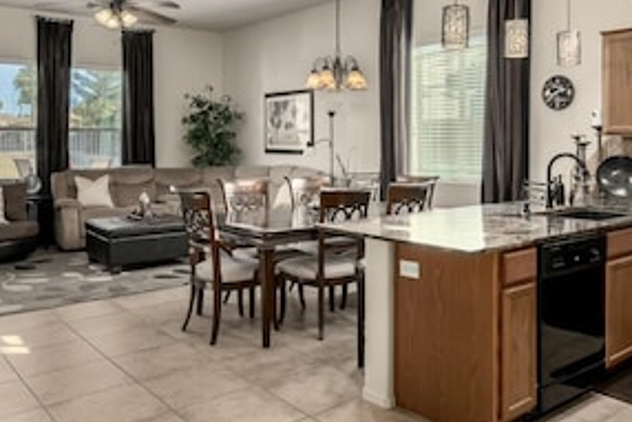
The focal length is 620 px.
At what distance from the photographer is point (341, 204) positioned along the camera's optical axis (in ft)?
14.4

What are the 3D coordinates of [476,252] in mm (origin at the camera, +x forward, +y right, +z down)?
(2662, 694, 171)

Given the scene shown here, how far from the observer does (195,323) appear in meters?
4.75

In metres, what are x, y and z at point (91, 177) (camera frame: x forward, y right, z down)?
(8.27, -2.88, -0.47)

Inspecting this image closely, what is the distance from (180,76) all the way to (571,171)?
6.35m

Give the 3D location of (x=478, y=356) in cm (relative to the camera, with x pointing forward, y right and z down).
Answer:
(278, 73, 63)

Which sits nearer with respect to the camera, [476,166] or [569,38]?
[569,38]

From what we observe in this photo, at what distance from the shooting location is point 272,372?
12.3 ft

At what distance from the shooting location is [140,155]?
9.05 m

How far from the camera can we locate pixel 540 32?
203 inches

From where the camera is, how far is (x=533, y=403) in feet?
9.81

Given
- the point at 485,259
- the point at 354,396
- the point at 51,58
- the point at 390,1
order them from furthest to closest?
the point at 51,58 → the point at 390,1 → the point at 354,396 → the point at 485,259

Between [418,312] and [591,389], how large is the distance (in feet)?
3.74

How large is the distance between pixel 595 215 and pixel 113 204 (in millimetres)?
6192

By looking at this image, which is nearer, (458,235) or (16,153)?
(458,235)

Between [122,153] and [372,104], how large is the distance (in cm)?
390

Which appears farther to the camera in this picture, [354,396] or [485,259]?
[354,396]

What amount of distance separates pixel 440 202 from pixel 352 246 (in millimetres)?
1970

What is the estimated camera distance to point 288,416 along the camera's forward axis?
10.4 feet

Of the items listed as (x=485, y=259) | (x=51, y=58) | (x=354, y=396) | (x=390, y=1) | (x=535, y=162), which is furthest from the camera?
(x=51, y=58)

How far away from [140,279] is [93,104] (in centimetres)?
361

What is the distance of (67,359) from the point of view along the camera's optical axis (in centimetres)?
407

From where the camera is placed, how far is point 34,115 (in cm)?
830
